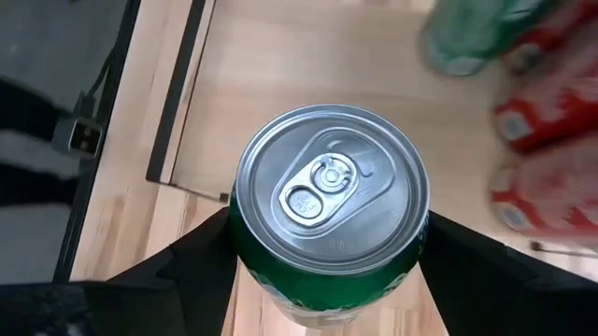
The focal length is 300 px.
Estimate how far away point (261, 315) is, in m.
0.369
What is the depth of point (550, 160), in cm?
17.9
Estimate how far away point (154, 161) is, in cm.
23.6
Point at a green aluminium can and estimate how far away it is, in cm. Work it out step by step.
Pixel: (329, 210)
Endpoints: (270, 123), (390, 290)
Span in pixels = sqrt((390 - 270)^2 + (290 - 123)^2) = 206 px
Physical span: about 6.0 cm
Distance = focal length * physical span / span in pixels = 300 * 6.0 / 206 = 8.7 cm
